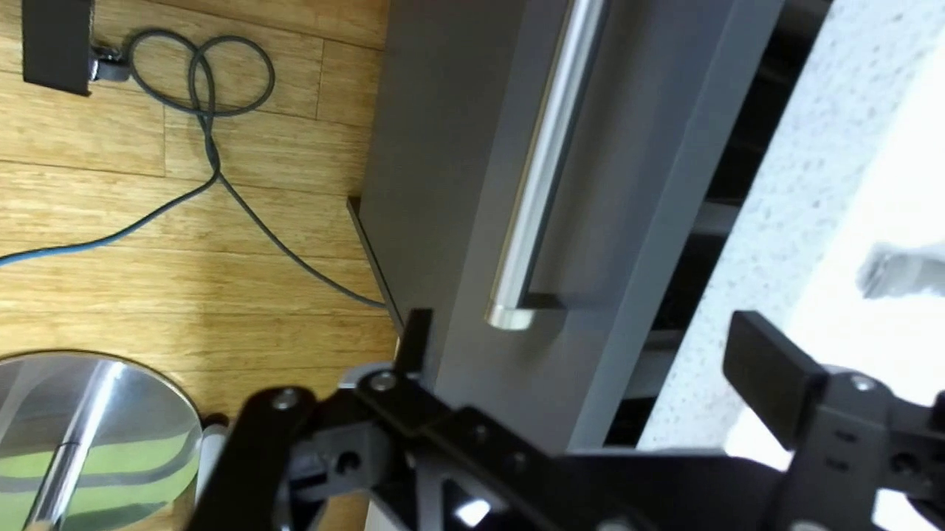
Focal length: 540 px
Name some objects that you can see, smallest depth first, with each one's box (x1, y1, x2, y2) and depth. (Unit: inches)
1. clear plastic object: [856, 243, 945, 299], 7.2 in
2. dark gray drawer cabinet: [351, 0, 783, 452], 21.8 in
3. round metal trash can: [0, 351, 202, 531], 43.3 in

